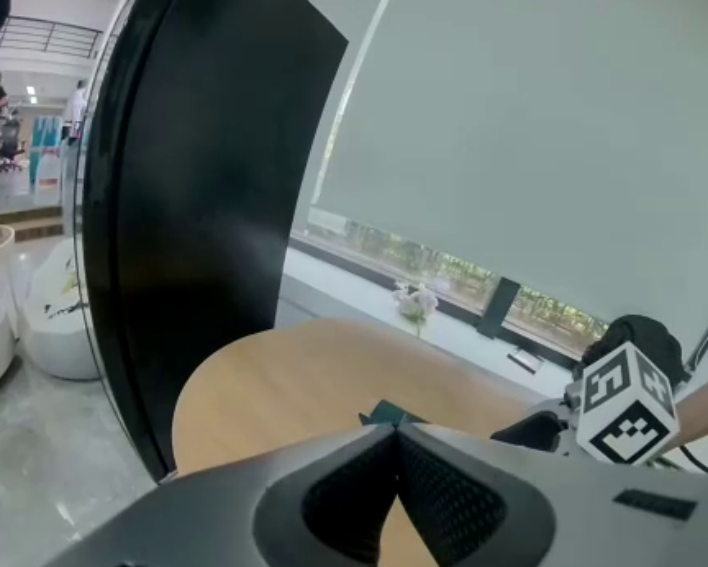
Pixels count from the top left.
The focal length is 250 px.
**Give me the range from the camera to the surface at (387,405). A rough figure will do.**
297 millimetres.

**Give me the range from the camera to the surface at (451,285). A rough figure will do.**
979 millimetres.

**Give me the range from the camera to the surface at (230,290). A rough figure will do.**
480 millimetres.

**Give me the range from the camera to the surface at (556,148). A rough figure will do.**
584 millimetres.

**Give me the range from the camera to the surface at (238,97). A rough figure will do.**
332 millimetres.

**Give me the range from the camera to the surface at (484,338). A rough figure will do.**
803 millimetres.

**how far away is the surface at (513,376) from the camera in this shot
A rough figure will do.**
603 millimetres.

